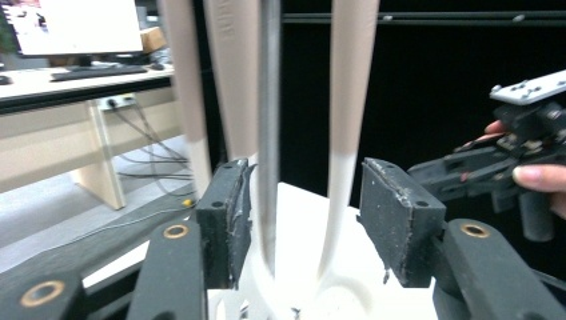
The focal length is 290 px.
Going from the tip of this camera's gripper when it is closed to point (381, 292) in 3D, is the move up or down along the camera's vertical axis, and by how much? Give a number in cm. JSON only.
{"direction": "down", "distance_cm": 18.0}

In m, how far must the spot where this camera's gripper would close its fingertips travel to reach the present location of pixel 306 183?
1.40

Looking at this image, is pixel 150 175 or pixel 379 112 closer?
pixel 379 112

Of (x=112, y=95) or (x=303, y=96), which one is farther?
(x=303, y=96)

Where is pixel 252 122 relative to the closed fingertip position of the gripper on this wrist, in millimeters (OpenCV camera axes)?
(-25, -27, 38)

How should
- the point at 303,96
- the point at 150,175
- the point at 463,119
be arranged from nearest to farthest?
the point at 463,119 < the point at 303,96 < the point at 150,175

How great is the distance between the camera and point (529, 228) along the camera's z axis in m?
0.31

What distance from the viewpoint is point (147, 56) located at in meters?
1.84

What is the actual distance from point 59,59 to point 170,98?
1.958ft

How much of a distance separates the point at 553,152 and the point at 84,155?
1.71 metres

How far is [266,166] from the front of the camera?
21.2 centimetres

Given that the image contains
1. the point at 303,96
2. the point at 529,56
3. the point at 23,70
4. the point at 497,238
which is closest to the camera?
the point at 497,238

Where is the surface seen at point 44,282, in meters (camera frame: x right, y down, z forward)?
(-0.043, 0.022, 0.052)

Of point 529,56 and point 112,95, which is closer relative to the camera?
point 529,56

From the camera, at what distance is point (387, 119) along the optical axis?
3.813 feet

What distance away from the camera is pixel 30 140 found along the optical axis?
123.6 centimetres

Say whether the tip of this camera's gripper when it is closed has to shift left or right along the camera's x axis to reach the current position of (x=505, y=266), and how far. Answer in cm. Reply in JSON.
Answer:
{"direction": "right", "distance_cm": 3.4}

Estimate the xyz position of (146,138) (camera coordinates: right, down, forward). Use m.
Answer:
(-0.788, -0.129, 1.666)

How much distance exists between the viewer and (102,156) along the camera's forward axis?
1.51 meters

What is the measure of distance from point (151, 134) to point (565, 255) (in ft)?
6.00

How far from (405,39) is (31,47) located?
1696mm

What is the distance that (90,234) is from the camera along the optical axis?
4.832ft

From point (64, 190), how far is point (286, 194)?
1.85m

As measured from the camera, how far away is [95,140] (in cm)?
146.5

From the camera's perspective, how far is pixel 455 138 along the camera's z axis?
1040 mm

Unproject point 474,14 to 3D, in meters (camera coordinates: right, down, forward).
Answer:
(0.600, -0.459, 0.898)

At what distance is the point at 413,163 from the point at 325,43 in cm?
61.0
